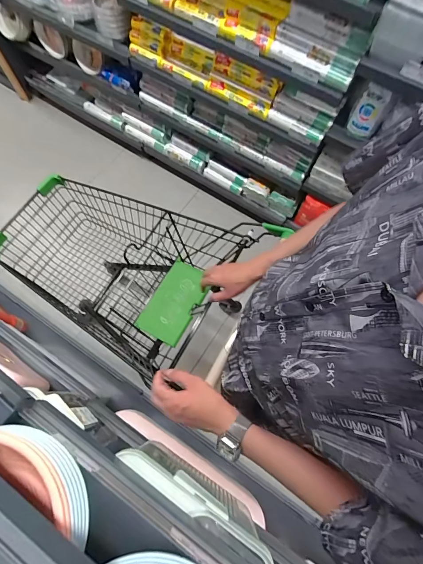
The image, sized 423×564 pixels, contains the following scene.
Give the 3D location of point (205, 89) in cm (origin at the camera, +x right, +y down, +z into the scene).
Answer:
(-2.3, -81.1, 130.2)

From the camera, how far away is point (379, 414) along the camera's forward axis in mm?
252

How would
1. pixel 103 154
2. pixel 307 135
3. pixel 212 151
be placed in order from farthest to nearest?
pixel 103 154 > pixel 212 151 > pixel 307 135

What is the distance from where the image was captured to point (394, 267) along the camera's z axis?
0.253m

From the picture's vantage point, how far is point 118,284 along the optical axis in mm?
1249

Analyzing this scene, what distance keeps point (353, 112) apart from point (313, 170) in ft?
0.972

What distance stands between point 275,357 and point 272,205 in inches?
50.72

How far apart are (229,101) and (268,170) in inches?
13.59

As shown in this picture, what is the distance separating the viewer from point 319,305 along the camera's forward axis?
330 millimetres

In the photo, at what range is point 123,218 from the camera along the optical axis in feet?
3.674

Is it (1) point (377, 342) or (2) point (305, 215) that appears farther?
(2) point (305, 215)

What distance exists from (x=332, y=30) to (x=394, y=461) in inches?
45.70

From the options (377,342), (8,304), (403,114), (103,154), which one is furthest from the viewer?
(103,154)

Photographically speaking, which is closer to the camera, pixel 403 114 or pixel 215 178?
pixel 403 114

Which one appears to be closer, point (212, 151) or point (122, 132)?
point (212, 151)

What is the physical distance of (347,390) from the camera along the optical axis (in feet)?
0.898

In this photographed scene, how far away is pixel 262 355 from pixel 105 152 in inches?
79.11

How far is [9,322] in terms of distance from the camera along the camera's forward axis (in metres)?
1.274

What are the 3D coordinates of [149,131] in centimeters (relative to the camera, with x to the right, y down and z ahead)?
(-34.3, -83.6, 171.1)

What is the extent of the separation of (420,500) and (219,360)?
1.607ft

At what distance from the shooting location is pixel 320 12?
90.1 cm

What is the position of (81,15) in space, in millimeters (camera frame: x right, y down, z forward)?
(-576, -1184, 1369)

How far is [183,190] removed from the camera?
1809 mm
